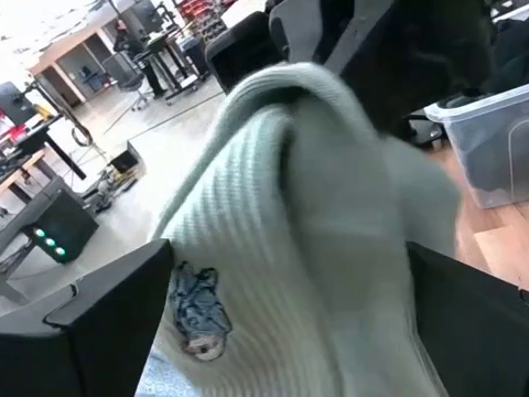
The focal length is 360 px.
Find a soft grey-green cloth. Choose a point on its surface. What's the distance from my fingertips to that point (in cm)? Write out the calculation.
Where the fingertips would meet: at (288, 264), depth ≈ 11.0 cm
Soft grey-green cloth: at (308, 194), depth ≈ 9.4 cm
Ahead = object depth - fingertip depth = 9.4 - 11.0 = -1.6 cm
Right of the fingertips ≈ 0.4 cm
Down from the fingertips ≈ -2.1 cm
Distance = √(ahead² + right² + down²) = √((-1.6)² + 0.4² + (-2.1)²) = 2.7 cm
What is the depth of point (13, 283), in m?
3.43
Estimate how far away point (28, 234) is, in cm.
313.7
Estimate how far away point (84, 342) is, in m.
0.06
